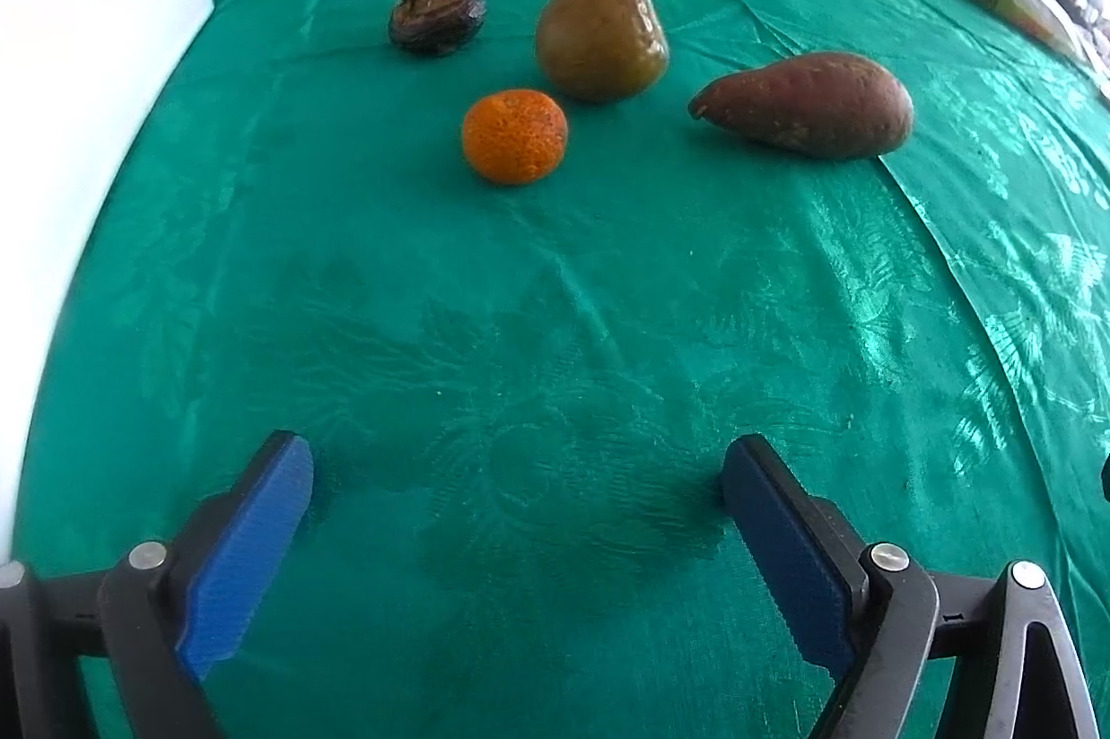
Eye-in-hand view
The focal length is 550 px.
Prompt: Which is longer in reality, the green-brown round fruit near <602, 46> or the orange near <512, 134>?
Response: green-brown round fruit

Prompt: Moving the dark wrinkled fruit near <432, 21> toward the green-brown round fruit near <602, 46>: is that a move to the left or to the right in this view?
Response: right

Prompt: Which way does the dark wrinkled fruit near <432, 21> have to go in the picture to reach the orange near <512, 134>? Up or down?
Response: down

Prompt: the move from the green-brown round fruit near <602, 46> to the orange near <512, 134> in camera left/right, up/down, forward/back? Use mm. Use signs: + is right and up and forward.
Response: (-30, -37, -17)

